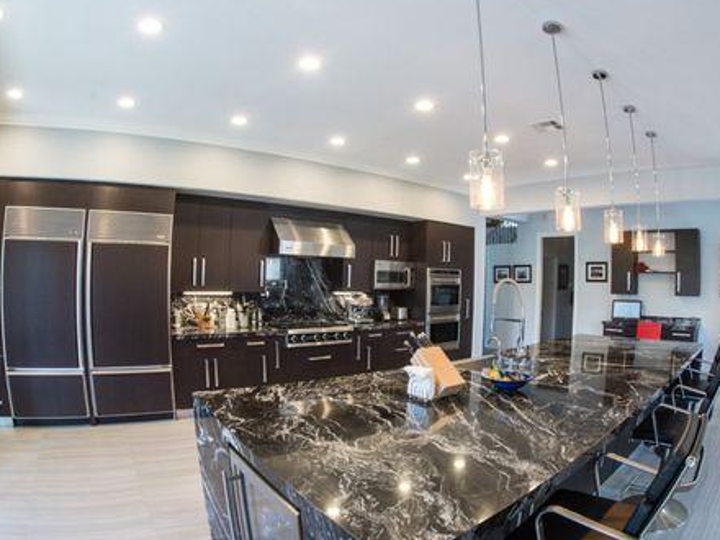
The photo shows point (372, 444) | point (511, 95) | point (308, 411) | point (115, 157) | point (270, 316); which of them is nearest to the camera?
point (372, 444)

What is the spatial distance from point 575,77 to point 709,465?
3.21 m

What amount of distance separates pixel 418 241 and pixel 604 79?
357cm

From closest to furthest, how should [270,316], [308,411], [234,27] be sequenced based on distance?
[308,411] → [234,27] → [270,316]

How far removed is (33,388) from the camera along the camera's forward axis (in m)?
4.22

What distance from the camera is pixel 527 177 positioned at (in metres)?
5.92

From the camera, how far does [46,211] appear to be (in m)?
4.22

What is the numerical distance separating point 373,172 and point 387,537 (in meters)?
4.97

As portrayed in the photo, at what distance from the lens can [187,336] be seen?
14.8 feet

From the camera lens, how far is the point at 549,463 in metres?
1.49

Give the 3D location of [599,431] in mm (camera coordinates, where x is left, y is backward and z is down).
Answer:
(-1010, -1797, 678)

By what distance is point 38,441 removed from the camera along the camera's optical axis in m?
3.93

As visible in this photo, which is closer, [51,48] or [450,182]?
[51,48]

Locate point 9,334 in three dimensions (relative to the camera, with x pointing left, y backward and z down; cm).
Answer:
(302, -417, 57)

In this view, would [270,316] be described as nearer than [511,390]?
No

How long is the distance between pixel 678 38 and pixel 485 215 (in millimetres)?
4572

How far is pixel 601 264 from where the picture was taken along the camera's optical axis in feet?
23.6

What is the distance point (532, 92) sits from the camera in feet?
10.7

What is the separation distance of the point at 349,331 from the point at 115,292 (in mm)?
2391

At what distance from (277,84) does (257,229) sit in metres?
2.11

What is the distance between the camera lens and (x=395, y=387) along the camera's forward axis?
2.55 meters

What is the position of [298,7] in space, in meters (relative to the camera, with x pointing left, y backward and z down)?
(0.31, -2.41, -1.37)

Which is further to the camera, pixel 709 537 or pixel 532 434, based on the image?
pixel 709 537
